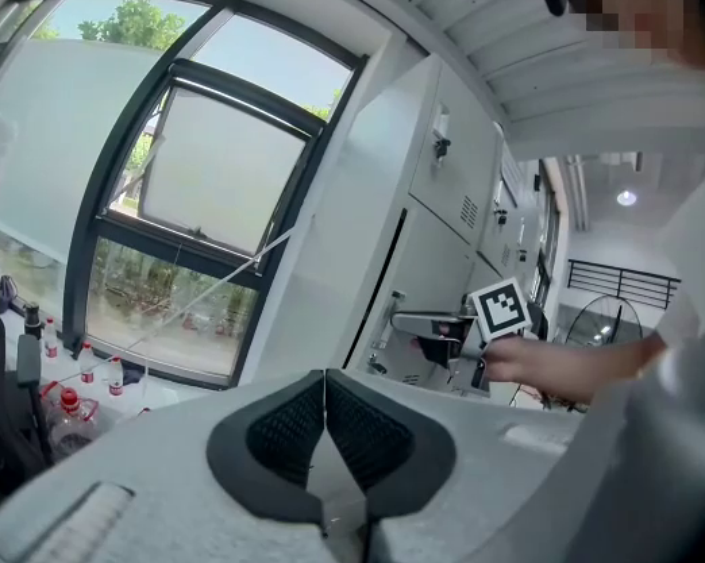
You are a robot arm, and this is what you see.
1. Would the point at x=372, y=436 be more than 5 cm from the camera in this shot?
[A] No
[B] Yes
[B]
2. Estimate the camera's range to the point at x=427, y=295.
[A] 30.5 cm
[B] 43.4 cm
[B]
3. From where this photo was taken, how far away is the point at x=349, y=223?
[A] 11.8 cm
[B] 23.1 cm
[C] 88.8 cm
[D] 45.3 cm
[D]
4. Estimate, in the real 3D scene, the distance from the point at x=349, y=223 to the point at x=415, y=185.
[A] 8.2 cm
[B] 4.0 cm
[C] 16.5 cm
[C]
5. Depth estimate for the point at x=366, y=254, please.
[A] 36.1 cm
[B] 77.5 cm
[A]
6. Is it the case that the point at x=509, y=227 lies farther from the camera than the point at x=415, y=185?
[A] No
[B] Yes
[B]
